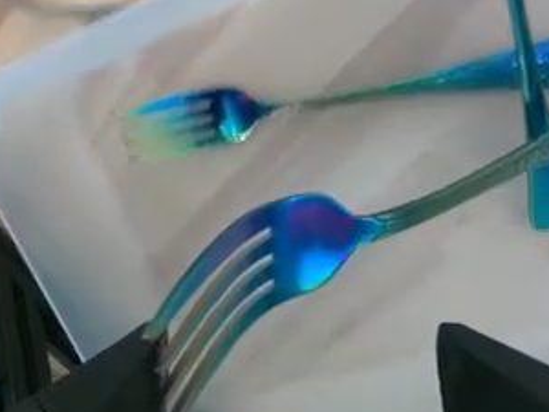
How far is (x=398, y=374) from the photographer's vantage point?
0.279 meters

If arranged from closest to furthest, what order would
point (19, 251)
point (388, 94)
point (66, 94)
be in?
1. point (388, 94)
2. point (66, 94)
3. point (19, 251)

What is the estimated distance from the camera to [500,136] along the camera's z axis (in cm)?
23.6

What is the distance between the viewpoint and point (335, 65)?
0.782ft

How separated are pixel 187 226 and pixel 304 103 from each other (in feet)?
0.255

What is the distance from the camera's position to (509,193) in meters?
0.243

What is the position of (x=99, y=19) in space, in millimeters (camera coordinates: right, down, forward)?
(-73, -77, 248)

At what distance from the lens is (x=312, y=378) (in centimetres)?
28.9

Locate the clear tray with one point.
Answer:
(28, 112)

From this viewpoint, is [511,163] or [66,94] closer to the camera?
[511,163]

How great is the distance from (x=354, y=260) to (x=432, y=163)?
5.4 centimetres

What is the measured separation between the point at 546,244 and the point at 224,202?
0.448ft

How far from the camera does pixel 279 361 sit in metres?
0.289

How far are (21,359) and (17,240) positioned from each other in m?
0.068

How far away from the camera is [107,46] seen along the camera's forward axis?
251 mm

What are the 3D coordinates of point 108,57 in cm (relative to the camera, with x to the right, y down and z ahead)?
(-7.0, -6.3, 25.3)

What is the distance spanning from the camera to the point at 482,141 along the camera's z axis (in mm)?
238

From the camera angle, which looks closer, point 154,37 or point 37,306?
point 154,37
